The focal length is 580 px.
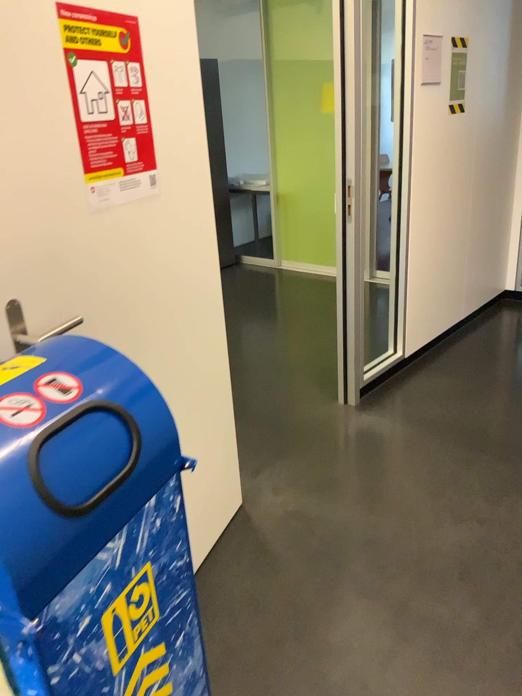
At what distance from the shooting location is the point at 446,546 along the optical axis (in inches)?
78.4

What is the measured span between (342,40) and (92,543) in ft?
7.33

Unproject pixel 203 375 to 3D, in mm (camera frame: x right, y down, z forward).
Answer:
(-184, 114, 1909)

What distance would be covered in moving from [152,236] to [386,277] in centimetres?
186

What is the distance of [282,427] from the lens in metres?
2.82

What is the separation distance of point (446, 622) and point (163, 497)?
114 cm

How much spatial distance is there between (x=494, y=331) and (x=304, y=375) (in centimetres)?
132

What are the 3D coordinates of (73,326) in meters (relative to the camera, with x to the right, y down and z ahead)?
(-0.41, -0.03, 1.29)

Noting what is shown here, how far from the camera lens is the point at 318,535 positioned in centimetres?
208

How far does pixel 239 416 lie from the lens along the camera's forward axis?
294cm

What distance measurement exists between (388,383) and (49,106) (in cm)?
242

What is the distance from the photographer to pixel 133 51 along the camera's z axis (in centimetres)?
141

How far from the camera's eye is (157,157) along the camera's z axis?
61.2 inches

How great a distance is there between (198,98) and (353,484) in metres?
1.56

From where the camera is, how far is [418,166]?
301 cm

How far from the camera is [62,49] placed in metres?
1.20

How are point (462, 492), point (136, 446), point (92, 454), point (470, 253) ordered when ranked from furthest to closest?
point (470, 253), point (462, 492), point (136, 446), point (92, 454)

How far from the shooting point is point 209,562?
6.50 feet

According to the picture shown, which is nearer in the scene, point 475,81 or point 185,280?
point 185,280

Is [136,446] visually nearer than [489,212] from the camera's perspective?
Yes

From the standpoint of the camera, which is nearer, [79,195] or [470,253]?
[79,195]

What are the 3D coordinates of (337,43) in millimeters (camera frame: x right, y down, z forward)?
(317, -1219, 2385)

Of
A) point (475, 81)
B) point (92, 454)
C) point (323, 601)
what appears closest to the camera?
point (92, 454)
